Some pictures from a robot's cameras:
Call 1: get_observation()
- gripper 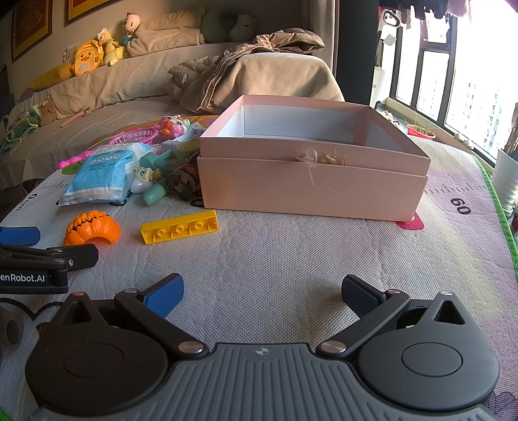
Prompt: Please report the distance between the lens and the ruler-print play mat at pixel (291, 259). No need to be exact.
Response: 17 cm

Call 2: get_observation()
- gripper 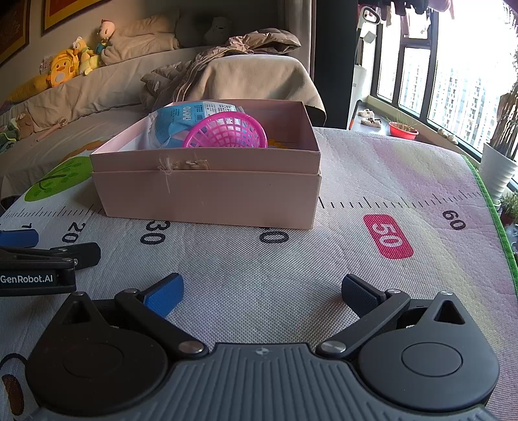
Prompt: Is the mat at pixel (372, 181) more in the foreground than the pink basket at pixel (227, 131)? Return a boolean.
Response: false

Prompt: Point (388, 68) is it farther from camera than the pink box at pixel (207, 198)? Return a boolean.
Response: true

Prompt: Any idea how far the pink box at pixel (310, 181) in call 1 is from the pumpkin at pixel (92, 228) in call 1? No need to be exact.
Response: 18 cm

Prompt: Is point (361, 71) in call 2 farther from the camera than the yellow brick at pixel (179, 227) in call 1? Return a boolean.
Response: true

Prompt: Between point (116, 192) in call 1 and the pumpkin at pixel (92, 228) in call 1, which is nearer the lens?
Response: the pumpkin at pixel (92, 228) in call 1

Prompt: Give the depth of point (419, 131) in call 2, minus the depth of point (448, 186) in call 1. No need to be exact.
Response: 185 cm

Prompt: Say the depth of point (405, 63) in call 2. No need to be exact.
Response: 219 cm

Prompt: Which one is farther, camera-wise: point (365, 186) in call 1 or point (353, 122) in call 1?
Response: point (353, 122) in call 1

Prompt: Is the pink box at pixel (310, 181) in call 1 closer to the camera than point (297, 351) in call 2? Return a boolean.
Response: false

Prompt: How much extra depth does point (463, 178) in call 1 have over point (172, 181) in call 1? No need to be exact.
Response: 3 cm

